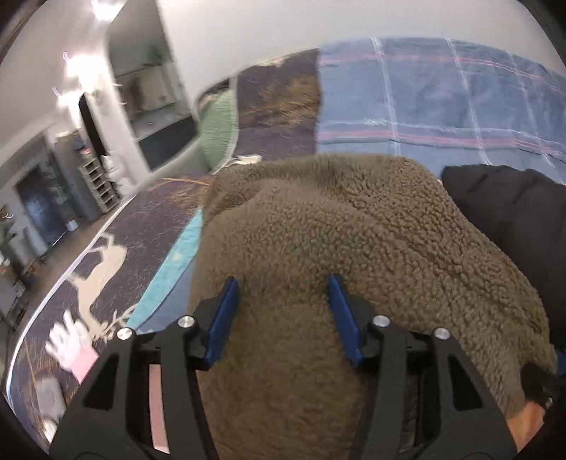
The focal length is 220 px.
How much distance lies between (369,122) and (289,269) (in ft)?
2.017

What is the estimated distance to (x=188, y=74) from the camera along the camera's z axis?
1.034 meters

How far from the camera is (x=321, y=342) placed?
3.59 inches

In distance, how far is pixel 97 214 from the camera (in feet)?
7.451

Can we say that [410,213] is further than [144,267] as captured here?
No

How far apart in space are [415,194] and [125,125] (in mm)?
2646

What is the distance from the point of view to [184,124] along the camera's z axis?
7.687ft

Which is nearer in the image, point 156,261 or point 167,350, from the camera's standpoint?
point 167,350

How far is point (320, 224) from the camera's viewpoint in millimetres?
136

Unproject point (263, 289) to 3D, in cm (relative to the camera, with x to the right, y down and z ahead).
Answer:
(-1.0, 3.6, 12.1)

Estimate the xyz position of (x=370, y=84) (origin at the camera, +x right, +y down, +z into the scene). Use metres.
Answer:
(0.291, -0.458, 0.559)

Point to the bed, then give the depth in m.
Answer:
[442,99], 0.459 m

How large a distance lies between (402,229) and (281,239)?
76 millimetres

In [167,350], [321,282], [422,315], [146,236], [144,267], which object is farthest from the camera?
[146,236]

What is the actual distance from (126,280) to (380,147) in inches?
26.85

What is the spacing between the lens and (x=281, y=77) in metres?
0.718

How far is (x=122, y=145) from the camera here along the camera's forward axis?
190.7cm

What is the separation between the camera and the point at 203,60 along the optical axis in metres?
0.934
